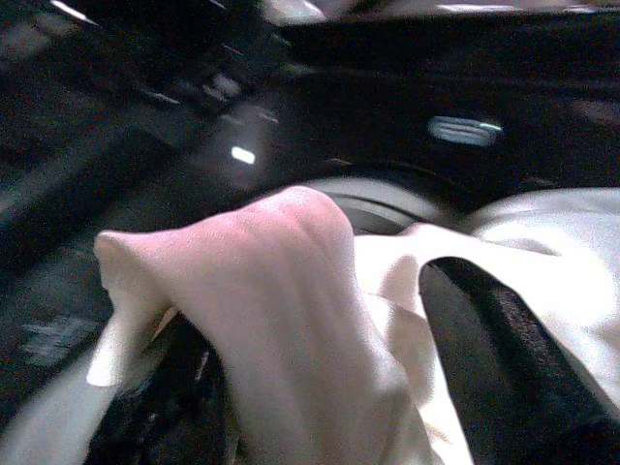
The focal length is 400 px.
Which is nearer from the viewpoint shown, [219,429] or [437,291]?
[219,429]

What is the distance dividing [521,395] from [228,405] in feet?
0.160

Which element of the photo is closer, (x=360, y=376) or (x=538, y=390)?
(x=538, y=390)

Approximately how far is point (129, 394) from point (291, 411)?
0.103 feet

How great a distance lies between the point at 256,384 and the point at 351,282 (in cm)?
3.6

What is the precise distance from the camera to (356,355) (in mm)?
91

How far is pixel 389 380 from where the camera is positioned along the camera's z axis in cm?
9.8

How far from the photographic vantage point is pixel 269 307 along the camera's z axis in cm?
7.6

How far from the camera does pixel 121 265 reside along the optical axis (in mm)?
71

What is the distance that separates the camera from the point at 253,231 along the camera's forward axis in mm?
82

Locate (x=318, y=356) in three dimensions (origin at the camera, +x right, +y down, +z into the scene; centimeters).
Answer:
(0.1, 2.6, 8.4)

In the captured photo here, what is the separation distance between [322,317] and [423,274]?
3.3 centimetres

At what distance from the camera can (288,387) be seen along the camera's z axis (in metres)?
0.077

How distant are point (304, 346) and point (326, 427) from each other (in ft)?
0.064

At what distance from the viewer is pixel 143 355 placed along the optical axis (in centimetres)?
6.4

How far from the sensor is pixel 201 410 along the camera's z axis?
62 mm

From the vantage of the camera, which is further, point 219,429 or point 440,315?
point 440,315

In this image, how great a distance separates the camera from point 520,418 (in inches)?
2.36

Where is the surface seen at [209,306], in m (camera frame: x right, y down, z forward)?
(-0.018, 0.013, 0.068)

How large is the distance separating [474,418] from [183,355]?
0.054m

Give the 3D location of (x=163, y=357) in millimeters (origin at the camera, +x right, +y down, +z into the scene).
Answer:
(-24, 20, 63)
